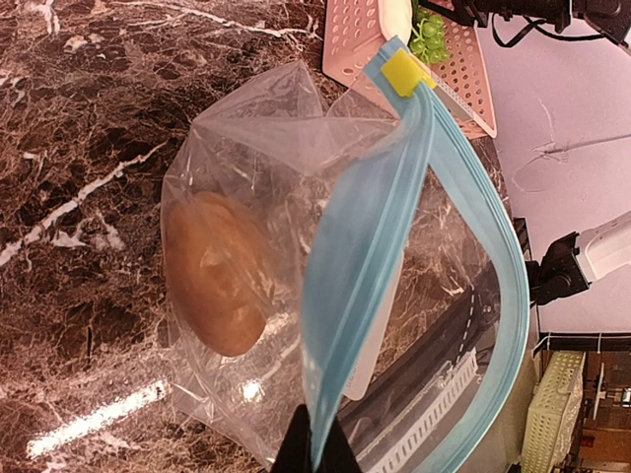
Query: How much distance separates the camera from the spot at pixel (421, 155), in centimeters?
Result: Approx. 7.9 centimeters
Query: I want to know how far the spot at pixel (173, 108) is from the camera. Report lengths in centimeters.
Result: Approx. 20.3 centimeters
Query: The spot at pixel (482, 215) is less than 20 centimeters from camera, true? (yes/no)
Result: Yes
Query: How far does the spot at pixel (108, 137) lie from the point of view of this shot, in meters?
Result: Approx. 0.176 meters
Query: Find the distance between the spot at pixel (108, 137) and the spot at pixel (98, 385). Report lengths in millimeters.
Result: Approx. 148 millimeters
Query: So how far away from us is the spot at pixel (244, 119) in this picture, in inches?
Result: Approx. 9.3 inches
